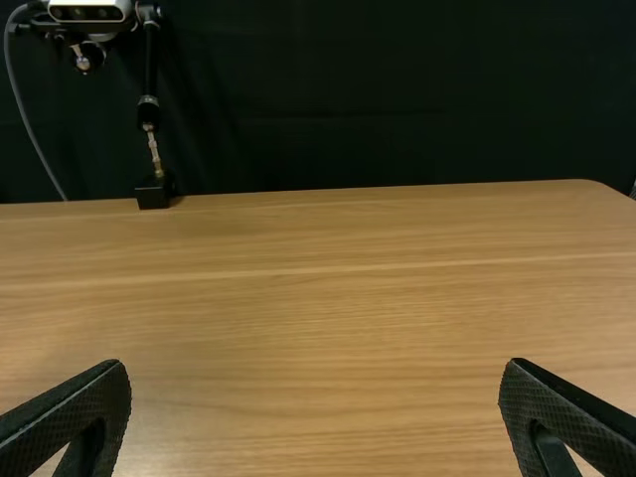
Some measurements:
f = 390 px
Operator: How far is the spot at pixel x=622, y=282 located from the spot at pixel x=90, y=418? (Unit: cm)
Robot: 47.5
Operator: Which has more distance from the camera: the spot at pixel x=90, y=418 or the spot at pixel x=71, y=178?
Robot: spot at pixel x=71, y=178
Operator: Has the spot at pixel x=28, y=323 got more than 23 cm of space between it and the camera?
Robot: yes
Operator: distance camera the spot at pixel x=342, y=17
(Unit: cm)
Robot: 61.8
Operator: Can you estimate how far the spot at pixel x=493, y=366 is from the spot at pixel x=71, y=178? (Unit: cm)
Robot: 74.8
